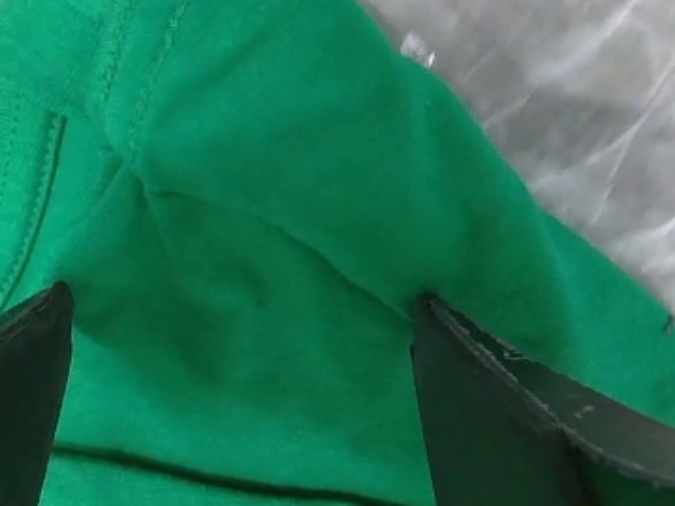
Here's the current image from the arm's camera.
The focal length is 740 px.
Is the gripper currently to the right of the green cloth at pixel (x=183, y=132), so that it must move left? yes
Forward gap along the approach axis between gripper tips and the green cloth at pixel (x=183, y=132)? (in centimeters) About 2.0cm, forward only.
